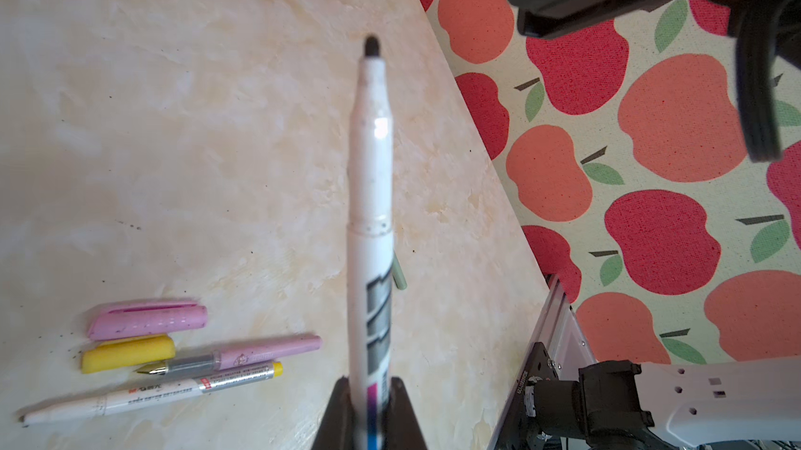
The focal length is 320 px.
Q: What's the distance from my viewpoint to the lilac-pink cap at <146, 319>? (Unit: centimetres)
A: About 18.6cm.
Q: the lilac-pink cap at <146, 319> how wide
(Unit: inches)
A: About 0.8in.
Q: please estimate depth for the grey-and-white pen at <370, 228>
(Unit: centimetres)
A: About 6.4cm.
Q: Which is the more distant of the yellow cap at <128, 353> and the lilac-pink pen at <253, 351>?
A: The lilac-pink pen.
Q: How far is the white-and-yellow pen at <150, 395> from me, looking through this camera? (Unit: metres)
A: About 0.177m.
